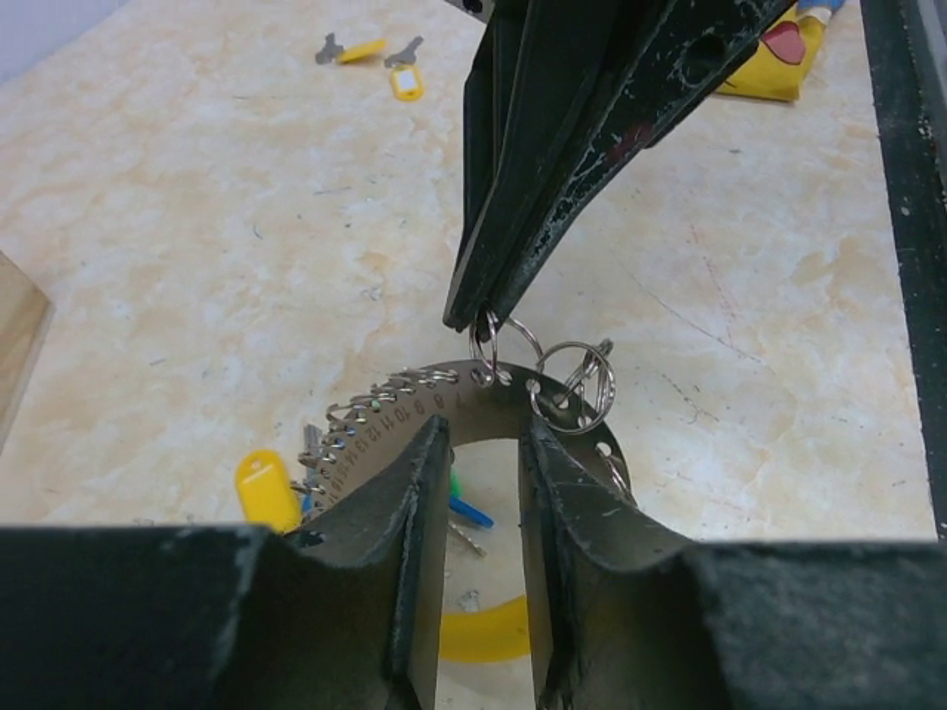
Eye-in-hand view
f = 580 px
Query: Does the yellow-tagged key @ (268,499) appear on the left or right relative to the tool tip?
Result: left
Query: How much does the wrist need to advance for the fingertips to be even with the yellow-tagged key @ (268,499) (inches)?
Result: 1.2
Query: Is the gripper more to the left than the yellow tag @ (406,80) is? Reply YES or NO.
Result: NO.
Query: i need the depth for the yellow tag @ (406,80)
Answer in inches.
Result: 17.8
